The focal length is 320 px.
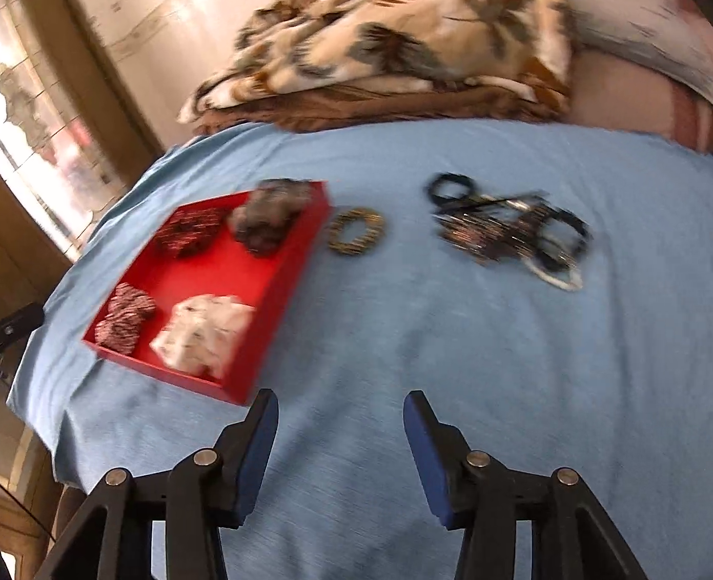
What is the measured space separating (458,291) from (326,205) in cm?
17.1

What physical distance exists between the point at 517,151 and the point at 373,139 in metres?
0.22

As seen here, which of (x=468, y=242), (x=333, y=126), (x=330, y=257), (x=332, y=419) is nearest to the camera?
(x=332, y=419)

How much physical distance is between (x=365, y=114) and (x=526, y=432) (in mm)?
531

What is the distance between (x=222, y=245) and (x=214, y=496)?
0.33m

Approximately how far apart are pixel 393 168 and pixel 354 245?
14.9 centimetres

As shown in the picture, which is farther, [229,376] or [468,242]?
[468,242]

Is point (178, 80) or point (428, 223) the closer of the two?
point (428, 223)

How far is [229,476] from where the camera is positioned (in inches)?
2.48

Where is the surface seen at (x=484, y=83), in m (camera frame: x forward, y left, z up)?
(0.398, -0.210, 0.337)

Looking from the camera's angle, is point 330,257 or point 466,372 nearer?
point 466,372

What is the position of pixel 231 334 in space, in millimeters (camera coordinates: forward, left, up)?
(207, 87, -30)

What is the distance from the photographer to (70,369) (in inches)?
10.84

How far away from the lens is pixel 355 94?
48.1 cm

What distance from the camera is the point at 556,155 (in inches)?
12.63

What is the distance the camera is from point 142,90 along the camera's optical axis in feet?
2.76

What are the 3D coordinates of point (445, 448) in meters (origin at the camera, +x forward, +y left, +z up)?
(0.080, -0.026, -0.045)

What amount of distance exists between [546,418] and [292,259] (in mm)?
226

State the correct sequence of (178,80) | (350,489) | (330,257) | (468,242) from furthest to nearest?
(178,80) → (330,257) → (468,242) → (350,489)

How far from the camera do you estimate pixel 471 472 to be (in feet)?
0.22

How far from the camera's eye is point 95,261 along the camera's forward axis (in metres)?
0.47

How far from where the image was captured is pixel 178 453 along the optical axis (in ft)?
0.60

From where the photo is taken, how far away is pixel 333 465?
161 millimetres
